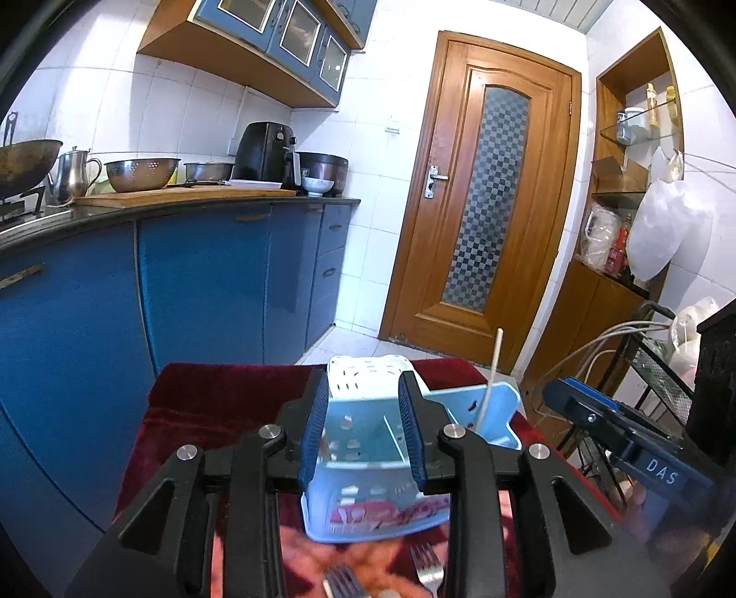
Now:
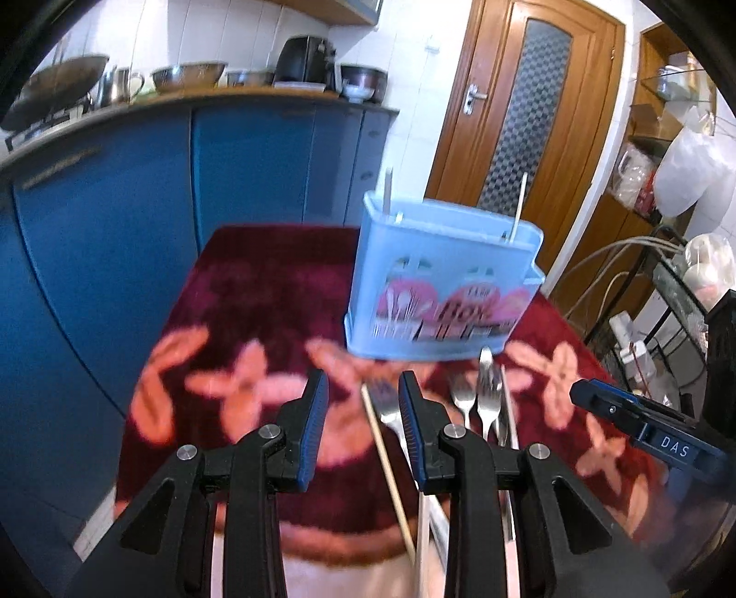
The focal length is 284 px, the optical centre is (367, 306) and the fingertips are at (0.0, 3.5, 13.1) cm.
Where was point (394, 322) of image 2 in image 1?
[351, 524]
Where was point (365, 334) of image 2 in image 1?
[322, 526]
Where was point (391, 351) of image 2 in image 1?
[353, 537]
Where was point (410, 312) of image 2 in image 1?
[366, 519]
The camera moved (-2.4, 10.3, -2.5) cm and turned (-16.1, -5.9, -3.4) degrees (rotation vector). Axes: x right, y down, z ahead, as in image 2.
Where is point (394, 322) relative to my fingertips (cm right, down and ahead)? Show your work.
Match in image 1: (351, 524)
Lens distortion: too large to triangulate
Depth ≈ 24.3 cm
Right of the camera = (x - centre x) × depth / focal length = (394 - 367) × 24.3 / 284 = 2.3 cm
Down from the camera = (y - centre y) × depth / focal length = (322 - 306) × 24.3 / 284 = 1.4 cm
Offset = (right, down, depth) - fingertips = (2.3, 1.4, 24.3) - (0.0, 3.5, 13.1) = (2.3, -2.1, 11.2) cm
Between the fingers? no
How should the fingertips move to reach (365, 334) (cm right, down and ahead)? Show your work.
Match in image 1: (322, 526)
Lens distortion: too large to triangulate
Depth ≈ 25.4 cm
Right of the camera = (x - centre x) × depth / focal length = (365 - 367) × 25.4 / 284 = -0.2 cm
Down from the camera = (y - centre y) × depth / focal length = (334 - 306) × 25.4 / 284 = 2.5 cm
Offset = (right, down, depth) - fingertips = (-0.2, 2.5, 25.4) - (0.0, 3.5, 13.1) = (-0.2, -1.0, 12.3) cm
Between the fingers? no
